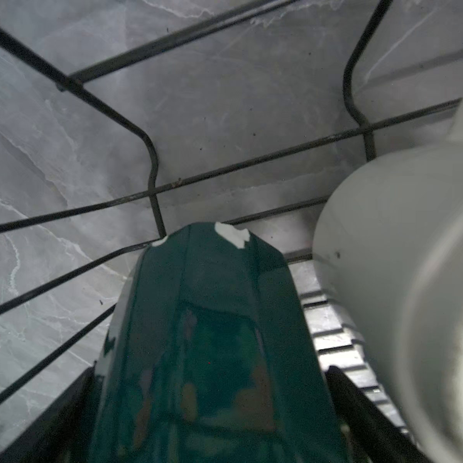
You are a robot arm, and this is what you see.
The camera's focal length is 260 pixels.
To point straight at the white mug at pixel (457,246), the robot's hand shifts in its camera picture up.
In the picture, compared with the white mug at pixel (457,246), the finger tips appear lower.
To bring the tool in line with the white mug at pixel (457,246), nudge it right.
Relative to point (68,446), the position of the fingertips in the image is higher.
